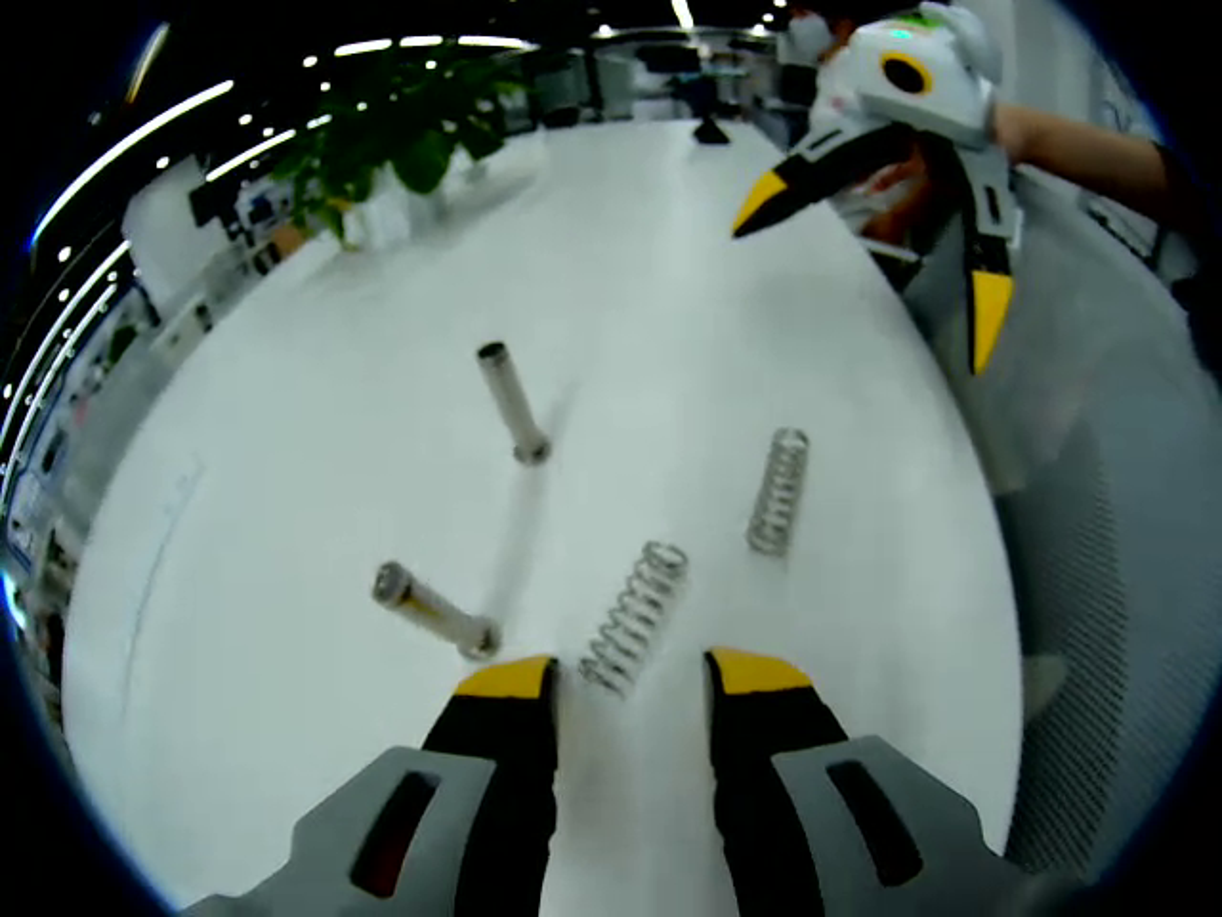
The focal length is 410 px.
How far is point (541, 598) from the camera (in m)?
0.137
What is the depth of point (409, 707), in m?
0.114
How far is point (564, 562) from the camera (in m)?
0.145
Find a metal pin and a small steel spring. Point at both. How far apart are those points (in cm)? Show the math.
Metal pin: pixel (531, 447), depth ≈ 17.1 cm
Small steel spring: pixel (613, 663), depth ≈ 12.1 cm
Difference in the image plane ≈ 8.1 cm
Depth difference = 17.1 − 12.1 = 5.0 cm
Straight-line distance = √(difference in the image plane² + depth difference²) = √(8.1² + 5.0²) = 9.5 cm
